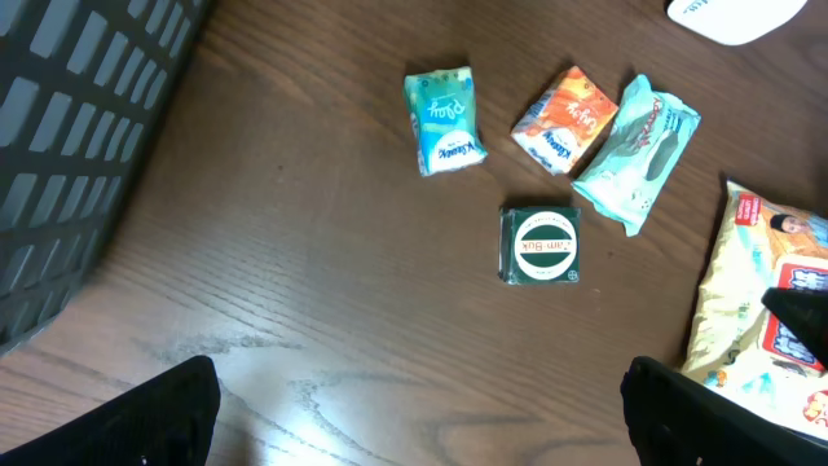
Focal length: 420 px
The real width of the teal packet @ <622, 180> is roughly 0.055 metres.
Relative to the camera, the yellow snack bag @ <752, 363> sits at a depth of 0.371 metres.
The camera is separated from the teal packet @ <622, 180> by 0.340 metres.
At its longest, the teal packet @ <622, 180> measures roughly 0.111 metres.
